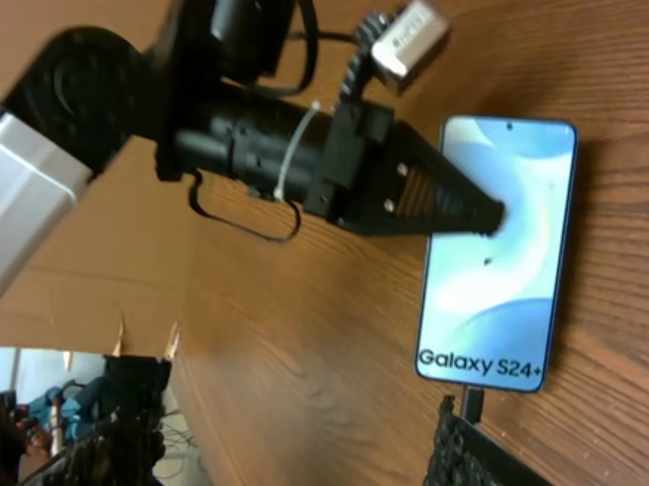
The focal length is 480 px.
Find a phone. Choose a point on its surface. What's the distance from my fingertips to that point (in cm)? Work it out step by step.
Where the fingertips would meet: at (294, 438), depth ≈ 9.5 cm
Phone: at (491, 274), depth ≈ 27.7 cm
Ahead = object depth − fingertip depth = 27.7 − 9.5 = 18.2 cm
Right of the fingertips ≈ 11.4 cm
Down from the fingertips ≈ -2.8 cm
Total distance = √(ahead² + right² + down²) = √(18.2² + 11.4² + (-2.8)²) = 21.7 cm
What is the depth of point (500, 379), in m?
0.278
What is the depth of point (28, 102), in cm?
23.0
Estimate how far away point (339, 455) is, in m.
0.455
